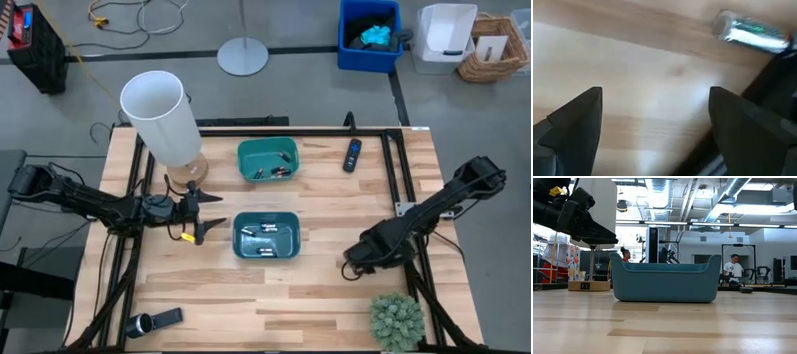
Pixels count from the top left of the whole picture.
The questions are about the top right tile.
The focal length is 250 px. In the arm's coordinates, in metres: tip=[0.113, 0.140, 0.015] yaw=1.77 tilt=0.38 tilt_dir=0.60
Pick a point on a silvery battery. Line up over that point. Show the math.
Silvery battery: pixel (756, 33)
Spot straight below the gripper: (643, 60)
Error right in the image ≈ 0.053 m
Error up in the image ≈ 0.016 m
Image right, in the arm's axes = (cos(yaw), sin(yaw)) = (cos(1.77), sin(1.77)) = (-0.198, 0.980)
Image up, in the arm's axes = (-sin(yaw), cos(yaw)) = (-0.980, -0.198)
Move = error right × image right + error up × image up = 0.053 × (-0.198, 0.980) + 0.016 × (-0.980, -0.198) = (-0.026, 0.049) m
New position = tip + move = (0.113, 0.140) + (-0.026, 0.049) = (0.087, 0.189) m
Distance to move = √((-0.026)² + 0.049²) = 0.055 m
Lined up before moving (within 0.02 m)? 0.055 ≥ 0.02, so no
